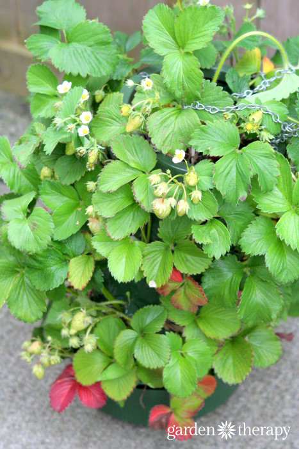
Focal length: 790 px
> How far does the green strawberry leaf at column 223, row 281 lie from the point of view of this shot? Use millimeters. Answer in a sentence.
It's about 1170 millimeters away.
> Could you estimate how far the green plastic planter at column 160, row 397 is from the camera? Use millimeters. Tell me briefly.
Roughly 1333 millimeters from the viewpoint.
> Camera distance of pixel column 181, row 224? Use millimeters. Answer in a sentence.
That's 1149 millimeters.
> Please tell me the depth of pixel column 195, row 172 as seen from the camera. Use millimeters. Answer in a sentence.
Pixel column 195, row 172 sits about 1093 millimeters away.
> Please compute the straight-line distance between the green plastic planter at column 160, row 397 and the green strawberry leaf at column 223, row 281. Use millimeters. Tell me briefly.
About 280 millimeters apart.
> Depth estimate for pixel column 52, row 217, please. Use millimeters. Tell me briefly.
1186 millimeters from the camera.
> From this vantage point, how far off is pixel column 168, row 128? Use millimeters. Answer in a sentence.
It's roughly 1110 millimeters from the lens.
